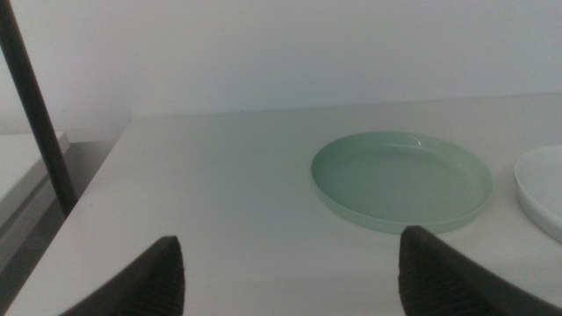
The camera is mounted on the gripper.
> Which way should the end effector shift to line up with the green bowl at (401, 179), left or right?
Right!
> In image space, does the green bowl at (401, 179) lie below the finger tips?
No.
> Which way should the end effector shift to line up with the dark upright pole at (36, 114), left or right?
Left!
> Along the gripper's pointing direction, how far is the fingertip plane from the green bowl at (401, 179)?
29.5 centimetres more.
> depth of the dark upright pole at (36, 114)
The camera is 37.2 centimetres from the dark upright pole at (36, 114).
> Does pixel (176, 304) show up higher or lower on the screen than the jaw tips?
In the image, pixel (176, 304) appears lower than the jaw tips.
